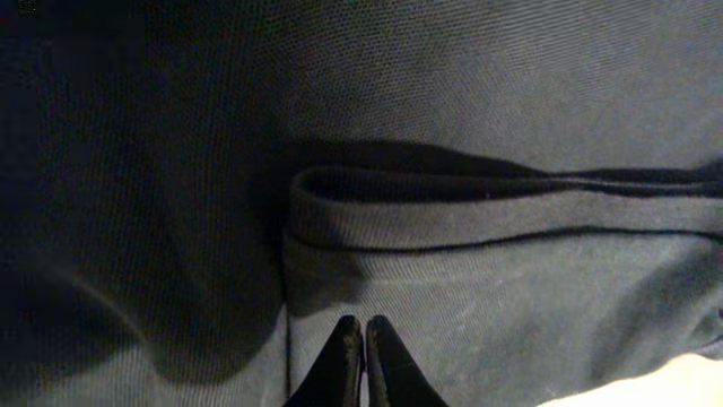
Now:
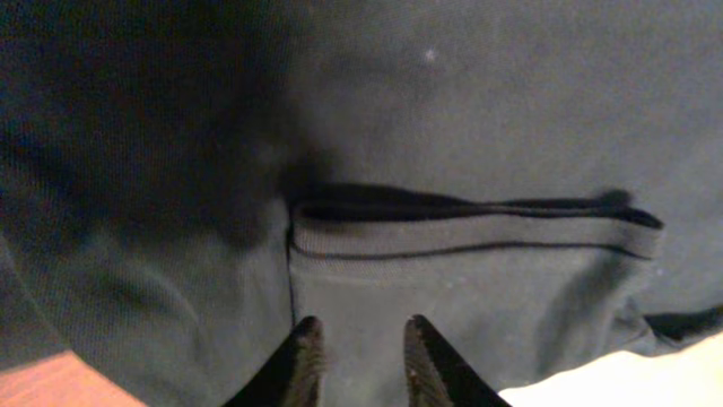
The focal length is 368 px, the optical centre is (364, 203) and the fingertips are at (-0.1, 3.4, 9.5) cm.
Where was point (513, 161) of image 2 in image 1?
[604, 115]
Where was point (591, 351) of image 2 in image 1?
[661, 357]
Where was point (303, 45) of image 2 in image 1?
out of view
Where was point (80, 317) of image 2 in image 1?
out of view
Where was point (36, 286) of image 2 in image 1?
out of view
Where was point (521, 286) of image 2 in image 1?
[589, 282]
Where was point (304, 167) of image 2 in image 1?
[306, 117]
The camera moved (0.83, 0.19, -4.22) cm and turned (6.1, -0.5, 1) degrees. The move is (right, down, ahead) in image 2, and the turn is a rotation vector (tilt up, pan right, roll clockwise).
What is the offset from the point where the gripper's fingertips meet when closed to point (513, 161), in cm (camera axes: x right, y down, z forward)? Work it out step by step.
Match in image 1: (604, 115)
Lens distortion: small
Without the rotation = (604, 115) rotated by (-6.1, 0.5, -1) degrees = (603, 151)
Disparity in x = 603 − 513 = 90 px
Pixels from centre = 603 − 364 = 239 px
Depth = (focal length × move right − pixels from centre × move ahead) ÷ disparity = (368 × 0.83 − 239 × (-4.22)) ÷ 90 = (305.44 − (-1008.58)) ÷ 90 = 1314.02 ÷ 90 = 14.6 cm
Right of the camera = (x − centre x) × depth ÷ focal length = (513 − 364) × 14.6 ÷ 368 = 5.9 cm
Down from the camera = (y − centre y) × depth ÷ focal length = (161 − 203) × 14.6 ÷ 368 = -1.7 cm
Offset = (right, down, depth) − fingertips = (5.9, -1.7, 14.6) − (-0.1, 3.4, 9.5) = (6.0, -5.1, 5.1) cm
Would closing now pinch that exact spot? no
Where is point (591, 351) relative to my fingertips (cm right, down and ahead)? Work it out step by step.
Match in image 1: (661, 357)
Lens distortion: small
Without the rotation = (661, 357) rotated by (-6.1, 0.5, -1) degrees = (685, 401)
Disparity in x = 685 − 591 = 94 px
Pixels from centre = 685 − 364 = 321 px
Depth = (focal length × move right − pixels from centre × move ahead) ÷ disparity = (368 × 0.83 − 321 × (-4.22)) ÷ 94 = (305.44 − (-1354.62)) ÷ 94 = 1660.06 ÷ 94 = 17.7 cm
Right of the camera ≈ 11.1 cm
Down from the camera ≈ 7.2 cm
Offset = (right, down, depth) − fingertips = (11.1, 7.2, 17.7) − (-0.1, 3.4, 9.5) = (11.2, 3.8, 8.2) cm
Would closing now pinch that exact spot? no
